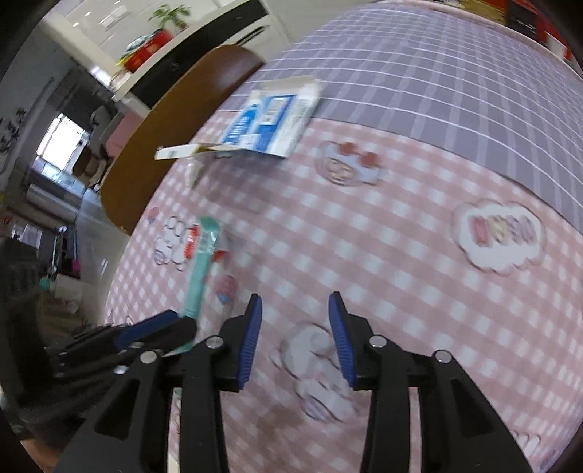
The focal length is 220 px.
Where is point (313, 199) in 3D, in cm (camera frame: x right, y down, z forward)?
(1.7, -3.7, 18.6)

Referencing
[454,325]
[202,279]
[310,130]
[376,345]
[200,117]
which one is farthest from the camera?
[200,117]

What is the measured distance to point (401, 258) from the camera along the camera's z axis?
0.142 m

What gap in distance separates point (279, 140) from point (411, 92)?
165 mm

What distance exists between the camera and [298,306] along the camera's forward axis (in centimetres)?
16.0

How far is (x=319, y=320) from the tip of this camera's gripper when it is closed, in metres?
0.033

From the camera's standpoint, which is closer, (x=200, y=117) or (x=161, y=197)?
(x=161, y=197)

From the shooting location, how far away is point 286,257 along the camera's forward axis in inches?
6.99

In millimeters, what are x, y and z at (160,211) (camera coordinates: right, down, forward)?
(-187, -44, 272)

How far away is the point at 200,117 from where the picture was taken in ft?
1.166

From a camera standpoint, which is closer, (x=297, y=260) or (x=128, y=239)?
(x=297, y=260)

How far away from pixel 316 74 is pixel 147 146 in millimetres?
311

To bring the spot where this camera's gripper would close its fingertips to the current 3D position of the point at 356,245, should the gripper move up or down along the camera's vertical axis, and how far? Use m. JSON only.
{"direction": "up", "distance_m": 0.034}

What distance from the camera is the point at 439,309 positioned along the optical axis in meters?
0.121

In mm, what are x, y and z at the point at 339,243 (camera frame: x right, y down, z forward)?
(34, 0, 164)

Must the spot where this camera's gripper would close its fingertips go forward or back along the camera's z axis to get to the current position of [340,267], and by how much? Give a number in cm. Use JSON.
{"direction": "forward", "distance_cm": 2.9}

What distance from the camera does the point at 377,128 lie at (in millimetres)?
185

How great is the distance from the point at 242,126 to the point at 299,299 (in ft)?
0.749

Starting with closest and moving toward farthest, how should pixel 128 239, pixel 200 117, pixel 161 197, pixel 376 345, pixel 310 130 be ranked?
pixel 376 345, pixel 310 130, pixel 161 197, pixel 200 117, pixel 128 239

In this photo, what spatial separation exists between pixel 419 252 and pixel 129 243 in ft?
1.217

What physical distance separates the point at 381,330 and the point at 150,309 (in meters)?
0.250

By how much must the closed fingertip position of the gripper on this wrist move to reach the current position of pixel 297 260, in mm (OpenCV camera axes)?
(2, -23, 44)

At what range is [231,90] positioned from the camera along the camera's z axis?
36.6 centimetres

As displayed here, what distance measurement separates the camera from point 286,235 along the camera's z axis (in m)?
0.184

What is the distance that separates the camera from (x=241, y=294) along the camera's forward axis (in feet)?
0.597

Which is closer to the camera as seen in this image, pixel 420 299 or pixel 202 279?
pixel 420 299

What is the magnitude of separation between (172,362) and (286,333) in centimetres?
10.3
